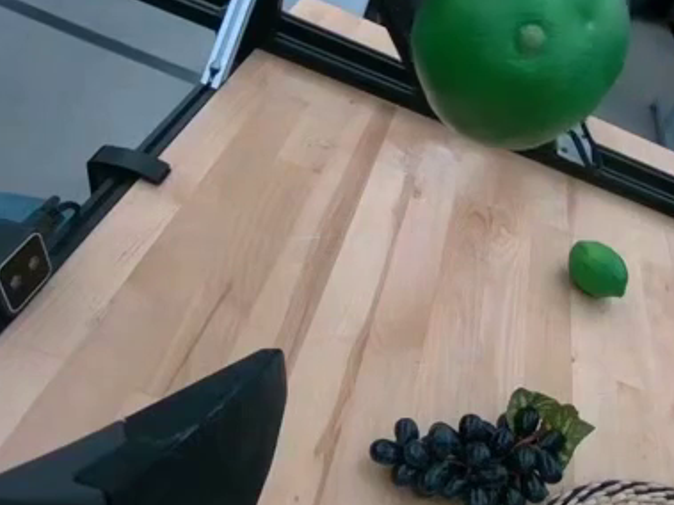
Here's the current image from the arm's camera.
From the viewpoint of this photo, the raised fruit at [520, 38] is 143mm away.
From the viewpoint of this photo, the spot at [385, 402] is 427mm away.
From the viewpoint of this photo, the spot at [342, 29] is 759mm away.
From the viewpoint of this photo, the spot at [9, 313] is 401mm away.
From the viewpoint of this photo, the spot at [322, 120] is 644mm away.
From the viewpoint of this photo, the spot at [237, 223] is 514mm away.
